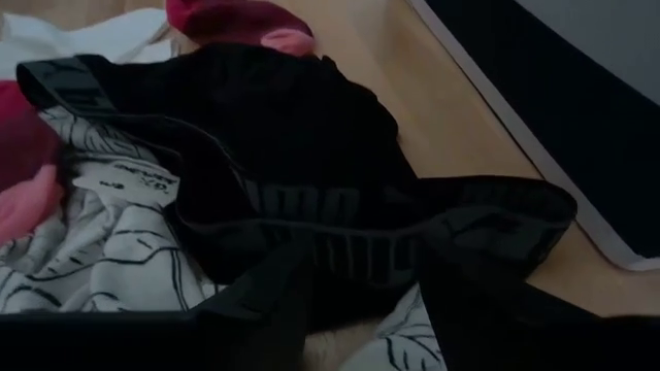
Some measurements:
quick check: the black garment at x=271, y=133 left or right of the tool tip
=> left
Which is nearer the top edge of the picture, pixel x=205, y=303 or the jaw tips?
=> the jaw tips
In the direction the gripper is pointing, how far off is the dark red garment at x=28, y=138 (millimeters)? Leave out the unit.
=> 84
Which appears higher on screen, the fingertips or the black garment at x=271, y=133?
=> the black garment at x=271, y=133
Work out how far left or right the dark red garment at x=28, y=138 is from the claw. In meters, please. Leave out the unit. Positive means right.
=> -0.177
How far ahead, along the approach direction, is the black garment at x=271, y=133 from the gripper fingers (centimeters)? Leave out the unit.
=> 6.1
